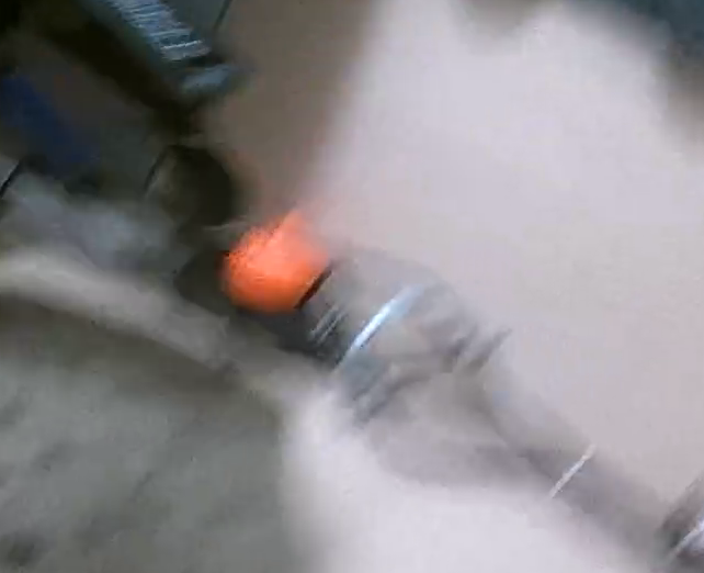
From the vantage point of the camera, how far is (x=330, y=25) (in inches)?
21.64

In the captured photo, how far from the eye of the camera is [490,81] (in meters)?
0.516

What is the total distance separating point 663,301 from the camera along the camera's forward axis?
494 millimetres

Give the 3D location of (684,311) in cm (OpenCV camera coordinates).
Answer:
(21.0, 0.9, 48.9)

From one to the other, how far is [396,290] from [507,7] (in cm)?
20.6

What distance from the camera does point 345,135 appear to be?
558 millimetres

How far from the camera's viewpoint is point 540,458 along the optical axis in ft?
1.727

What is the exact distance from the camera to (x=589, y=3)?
483 millimetres

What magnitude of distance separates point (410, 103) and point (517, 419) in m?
0.222

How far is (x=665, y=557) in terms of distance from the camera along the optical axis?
0.484m

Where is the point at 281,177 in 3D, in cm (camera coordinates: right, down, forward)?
(-4.9, -7.8, 58.1)

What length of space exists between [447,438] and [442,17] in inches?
11.13

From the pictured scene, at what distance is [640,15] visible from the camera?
46.0cm

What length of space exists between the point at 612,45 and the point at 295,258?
0.252 m

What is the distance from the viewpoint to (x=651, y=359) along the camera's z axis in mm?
500

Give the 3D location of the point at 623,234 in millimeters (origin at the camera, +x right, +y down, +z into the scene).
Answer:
(171, -37, 499)
